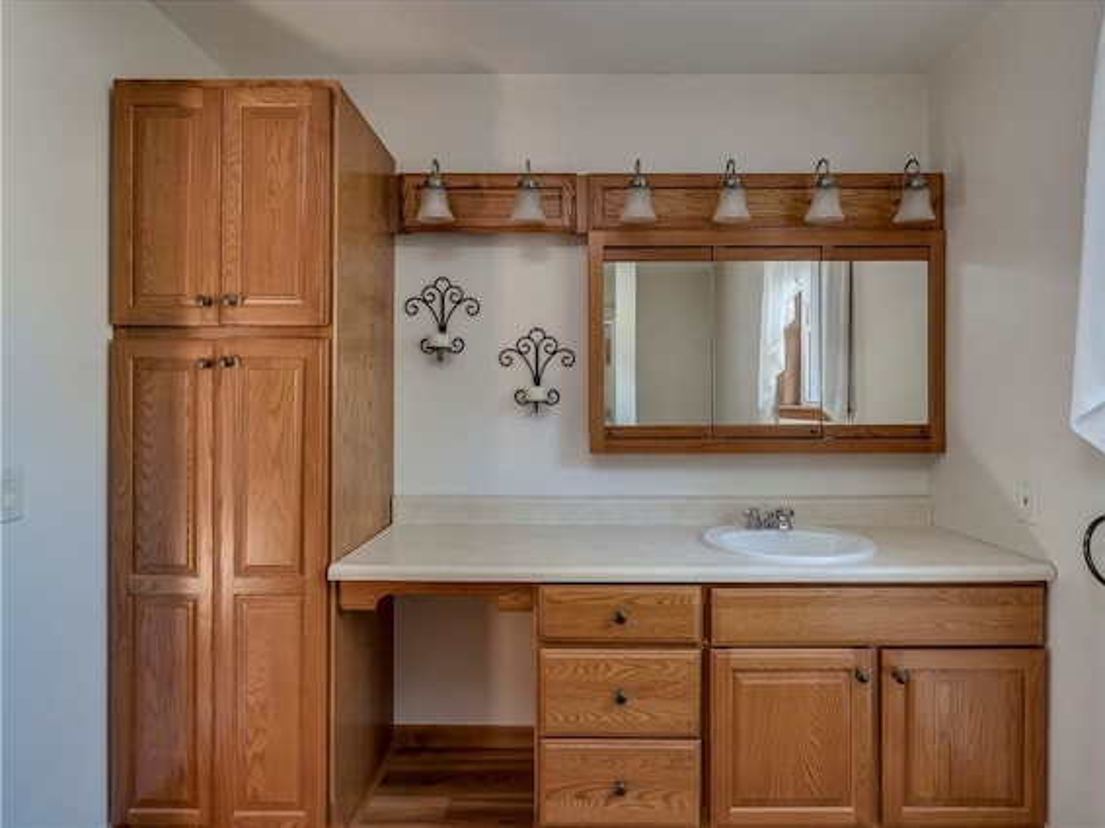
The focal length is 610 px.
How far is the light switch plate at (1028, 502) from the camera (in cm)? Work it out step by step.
Opposite edges: (1027, 480), (1027, 523)
Actual span ~ 12.2 cm
Apparent span = 523 - 480 = 43 px
Depth = focal length * actual span / apparent span = 610 * 12.2 / 43 = 173.1 cm
